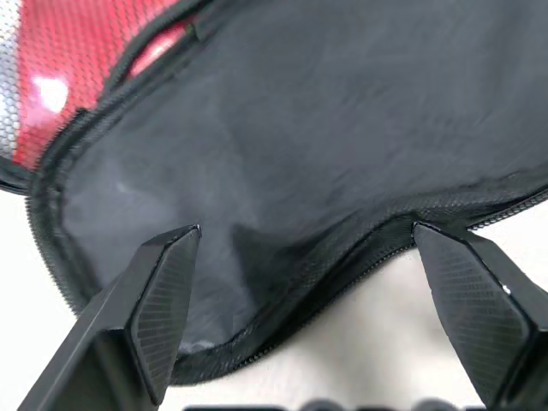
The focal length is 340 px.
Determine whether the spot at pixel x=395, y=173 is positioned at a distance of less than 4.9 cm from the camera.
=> No
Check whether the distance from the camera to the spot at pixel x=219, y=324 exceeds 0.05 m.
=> Yes
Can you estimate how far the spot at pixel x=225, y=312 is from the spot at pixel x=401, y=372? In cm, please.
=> 6 cm
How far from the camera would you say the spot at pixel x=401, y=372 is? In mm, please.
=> 108 mm
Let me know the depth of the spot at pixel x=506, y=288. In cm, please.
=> 6 cm
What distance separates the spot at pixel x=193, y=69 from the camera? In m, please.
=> 0.15 m
